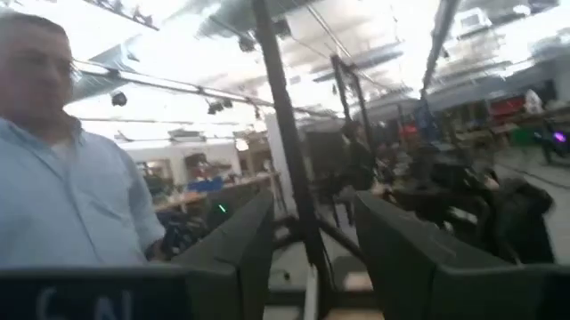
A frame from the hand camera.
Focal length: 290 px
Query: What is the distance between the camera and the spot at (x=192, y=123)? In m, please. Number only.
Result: 4.7
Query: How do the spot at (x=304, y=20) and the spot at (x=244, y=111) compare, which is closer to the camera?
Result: spot at (x=304, y=20)
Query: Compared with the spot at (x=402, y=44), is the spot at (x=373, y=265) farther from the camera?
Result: nope
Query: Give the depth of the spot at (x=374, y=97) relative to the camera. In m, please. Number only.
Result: 4.5
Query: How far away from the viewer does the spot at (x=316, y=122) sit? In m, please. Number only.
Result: 4.6
